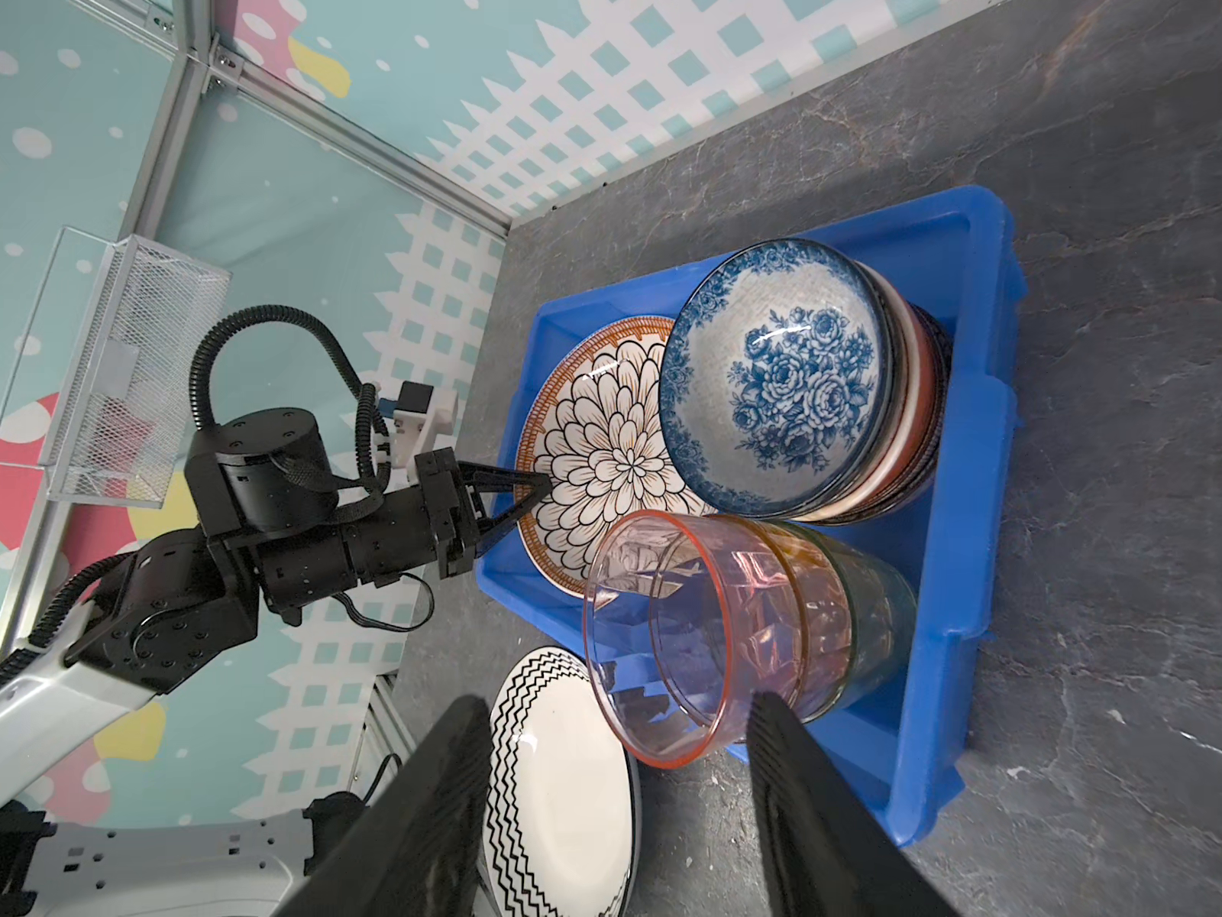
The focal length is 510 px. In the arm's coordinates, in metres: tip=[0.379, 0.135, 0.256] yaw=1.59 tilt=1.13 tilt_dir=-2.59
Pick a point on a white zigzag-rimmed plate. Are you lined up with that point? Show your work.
White zigzag-rimmed plate: at (562, 823)
Spot straight below the gripper: (911, 705)
Offset right in the image ≈ -0.328 m
Offset up in the image ≈ -0.091 m
Image right, in the arm's axes = (cos(yaw), sin(yaw)) = (cos(1.59), sin(1.59)) = (-0.019, 1.000)
Image up, in the arm's axes = (-sin(yaw), cos(yaw)) = (-1.000, -0.019)
Move = offset right · image right + offset up · image up = -0.328 · (-0.019, 1.000) + (-0.091) · (-1.000, -0.019) = (0.097, -0.326) m
Target = tip + move = (0.379, 0.135) + (0.097, -0.326) = (0.476, -0.191) m
Distance to move = √(0.097² + (-0.326)²) = 0.340 m
Lined up (within 0.02 m)? 0.340 ≥ 0.02, so no
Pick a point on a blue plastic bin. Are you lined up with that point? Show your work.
Blue plastic bin: at (939, 243)
Spot straight below the gripper: (911, 705)
Offset right in the image ≈ 0.049 m
Offset up in the image ≈ 0.172 m
Image right, in the arm's axes = (cos(yaw), sin(yaw)) = (cos(1.59), sin(1.59)) = (-0.019, 1.000)
Image up, in the arm's axes = (-sin(yaw), cos(yaw)) = (-1.000, -0.019)
Move = offset right · image right + offset up · image up = 0.049 · (-0.019, 1.000) + 0.172 · (-1.000, -0.019) = (-0.173, 0.046) m
Target = tip + move = (0.379, 0.135) + (-0.173, 0.046) = (0.206, 0.181) m
Distance to move = √((-0.173)² + 0.046²) = 0.179 m
Lined up (within 0.02 m)? 0.179 ≥ 0.02, so no
